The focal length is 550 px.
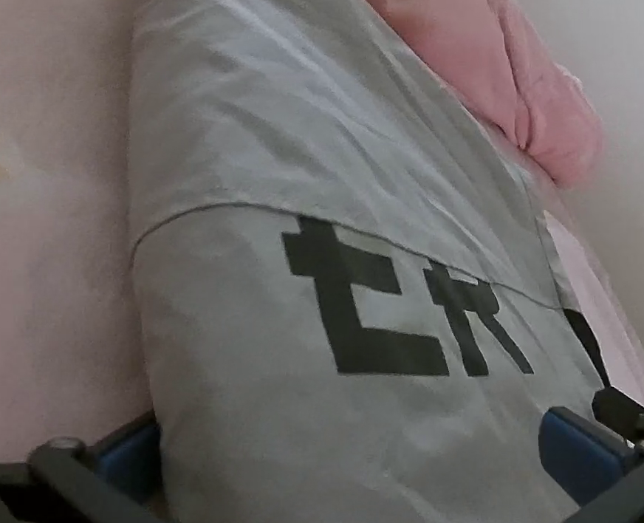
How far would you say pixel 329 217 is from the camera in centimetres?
16.5

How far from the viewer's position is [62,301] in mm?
146

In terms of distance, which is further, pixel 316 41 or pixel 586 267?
pixel 586 267

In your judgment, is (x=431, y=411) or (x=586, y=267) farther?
(x=586, y=267)

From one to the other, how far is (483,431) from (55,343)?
0.130 meters

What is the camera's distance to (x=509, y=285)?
24.6 centimetres

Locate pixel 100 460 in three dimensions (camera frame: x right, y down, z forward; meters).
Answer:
(-0.044, 0.038, 0.097)

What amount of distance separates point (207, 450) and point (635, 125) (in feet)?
5.237

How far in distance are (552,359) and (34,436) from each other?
0.697 ft

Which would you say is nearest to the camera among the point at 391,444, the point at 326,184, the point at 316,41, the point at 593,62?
the point at 391,444

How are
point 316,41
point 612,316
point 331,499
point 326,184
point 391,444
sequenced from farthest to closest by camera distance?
point 612,316, point 316,41, point 326,184, point 391,444, point 331,499

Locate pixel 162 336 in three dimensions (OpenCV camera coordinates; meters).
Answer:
(-0.039, 0.018, 0.128)

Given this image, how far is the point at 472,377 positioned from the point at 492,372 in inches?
0.60

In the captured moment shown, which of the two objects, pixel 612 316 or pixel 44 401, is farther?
pixel 612 316

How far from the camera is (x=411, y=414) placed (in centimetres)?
14.5

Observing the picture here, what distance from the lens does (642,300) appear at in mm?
1262

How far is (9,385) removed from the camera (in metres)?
0.120

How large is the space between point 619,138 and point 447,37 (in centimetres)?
104.3

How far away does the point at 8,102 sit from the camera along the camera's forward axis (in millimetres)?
166

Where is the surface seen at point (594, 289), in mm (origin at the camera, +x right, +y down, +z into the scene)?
(348, 34, 648)

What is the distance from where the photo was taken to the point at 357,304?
15.4 centimetres

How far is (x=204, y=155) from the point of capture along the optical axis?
0.152 metres

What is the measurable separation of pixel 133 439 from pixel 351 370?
57mm
